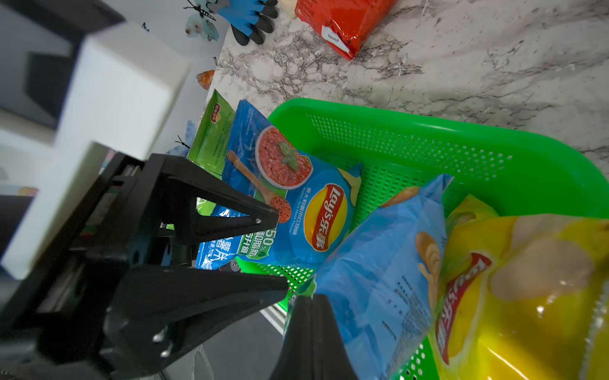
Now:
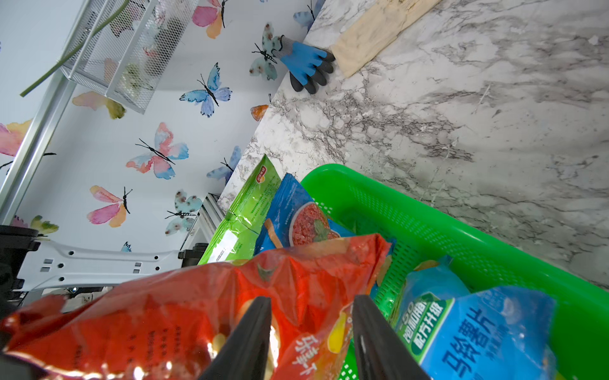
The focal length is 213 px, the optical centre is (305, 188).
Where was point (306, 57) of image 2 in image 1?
[246, 5]
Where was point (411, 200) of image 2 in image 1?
[371, 110]
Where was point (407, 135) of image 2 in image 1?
[360, 63]
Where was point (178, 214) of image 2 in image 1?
hidden
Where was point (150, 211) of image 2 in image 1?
hidden
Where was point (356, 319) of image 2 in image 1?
on the gripper
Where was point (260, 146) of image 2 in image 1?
hidden
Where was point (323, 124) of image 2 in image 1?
[276, 74]
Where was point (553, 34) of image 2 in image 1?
out of view
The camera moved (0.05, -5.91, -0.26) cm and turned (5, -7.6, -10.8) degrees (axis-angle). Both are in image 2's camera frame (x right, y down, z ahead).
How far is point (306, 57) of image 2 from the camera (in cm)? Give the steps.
Match in image 1: (246, 5)
Lens distortion: small, but non-square pixels can throw off triangulation
Estimated depth ≈ 56.6 cm
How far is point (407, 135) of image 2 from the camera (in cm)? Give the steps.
Match in image 1: (360, 63)
Lens distortion: small, but non-square pixels can throw off triangulation
Estimated depth ≈ 37.3 cm
